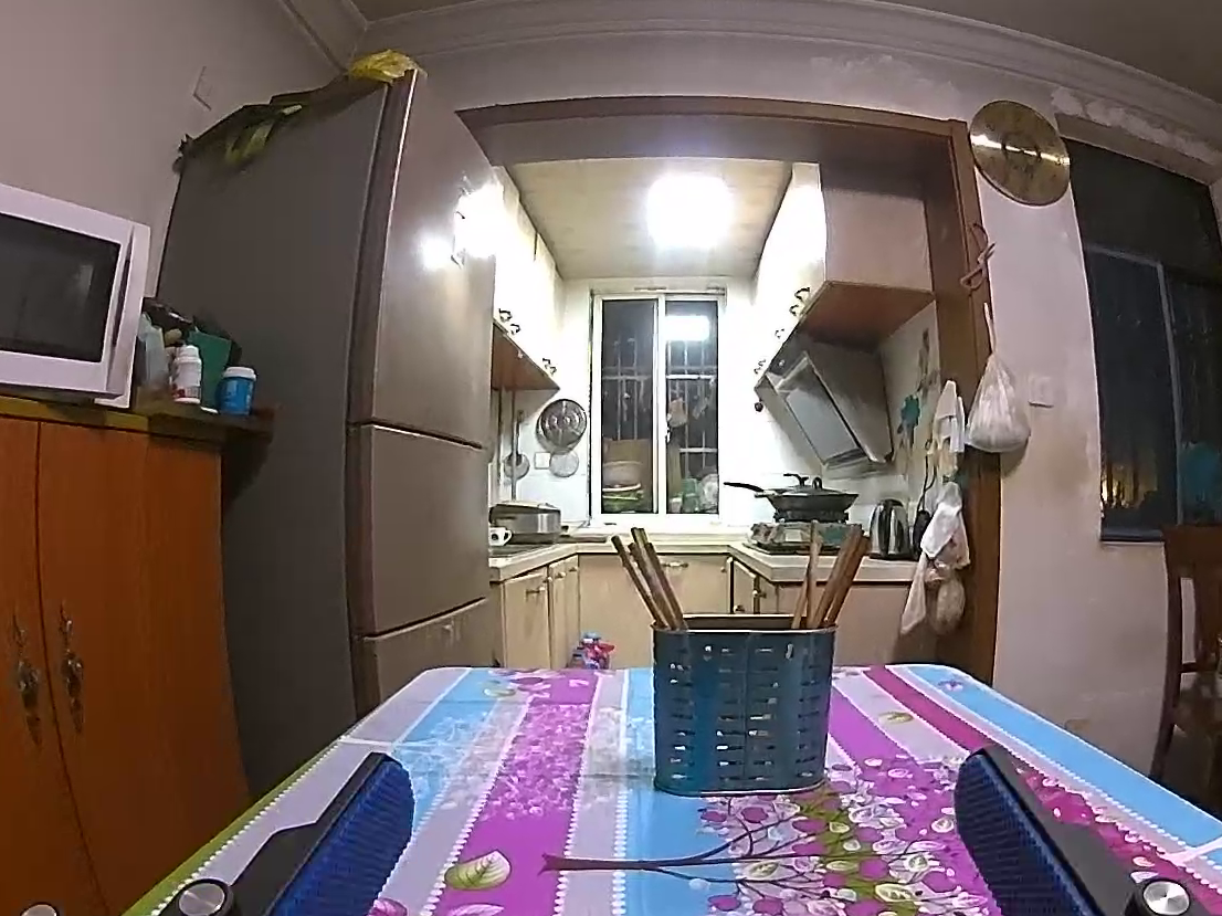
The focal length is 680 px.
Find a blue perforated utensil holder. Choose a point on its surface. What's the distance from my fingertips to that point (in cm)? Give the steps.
Where the fingertips would meet: at (679, 733), depth ≈ 13.1 cm
Blue perforated utensil holder: at (740, 688), depth ≈ 52.9 cm
Ahead = object depth - fingertip depth = 52.9 - 13.1 = 39.8 cm
Right of the fingertips ≈ 4.8 cm
Down from the fingertips ≈ 7.0 cm
Total distance = sqrt(ahead^2 + right^2 + down^2) = sqrt(39.8^2 + 4.8^2 + 7.0^2) = 40.7 cm
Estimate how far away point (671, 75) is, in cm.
159.5
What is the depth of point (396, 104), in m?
0.965
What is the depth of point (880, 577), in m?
1.953
